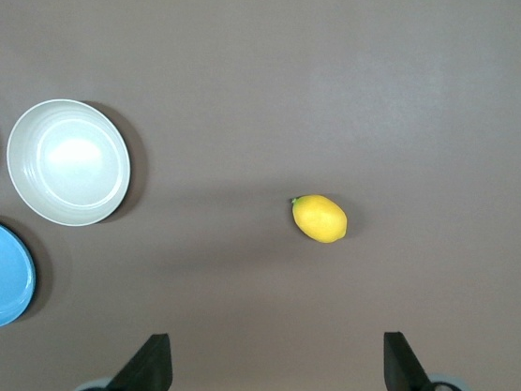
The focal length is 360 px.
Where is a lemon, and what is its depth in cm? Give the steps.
Pixel: (320, 218)
Endpoints: (294, 218), (346, 218)
Span in pixels = 346 − 294 = 52 px
True span ≈ 7.6 cm
Depth = focal length × true span / span in pixels = 360 × 7.6 / 52 = 52.6 cm
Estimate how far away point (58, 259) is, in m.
0.62
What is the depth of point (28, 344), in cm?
64.8
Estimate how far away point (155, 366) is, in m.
0.13
